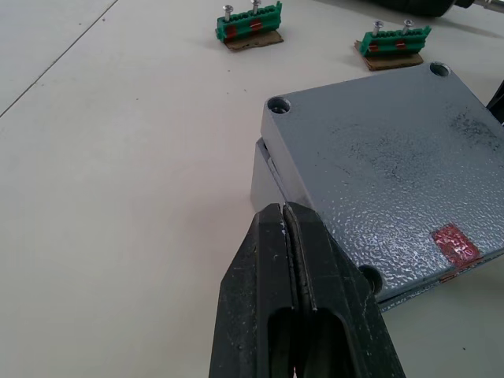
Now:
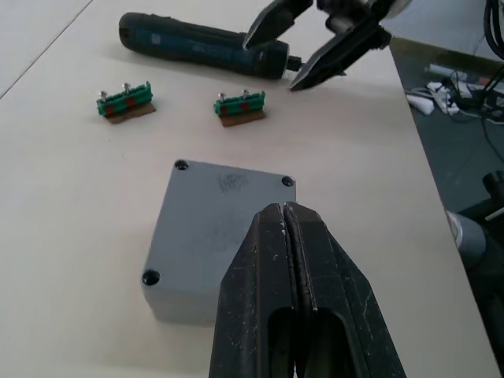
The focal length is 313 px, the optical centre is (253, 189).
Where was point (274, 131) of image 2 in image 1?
hidden
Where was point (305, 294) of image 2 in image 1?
on the gripper
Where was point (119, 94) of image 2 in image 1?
[244, 14]
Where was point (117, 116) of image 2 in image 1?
[238, 43]
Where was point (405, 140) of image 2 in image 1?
out of view
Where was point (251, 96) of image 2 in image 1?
[412, 31]
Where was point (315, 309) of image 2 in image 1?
on the gripper
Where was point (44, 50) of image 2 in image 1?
out of view
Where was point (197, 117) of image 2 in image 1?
[331, 55]
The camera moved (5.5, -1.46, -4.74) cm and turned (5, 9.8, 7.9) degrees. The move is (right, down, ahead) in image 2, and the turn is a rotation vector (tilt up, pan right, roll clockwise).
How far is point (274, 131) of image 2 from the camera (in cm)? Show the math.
Same point in image 1: hidden, so can't triangulate
Estimated depth ≈ 28.3 cm
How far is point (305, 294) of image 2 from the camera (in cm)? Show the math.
Same point in image 1: it moves with the camera, so can't triangulate
Estimated depth ≈ 5.9 cm
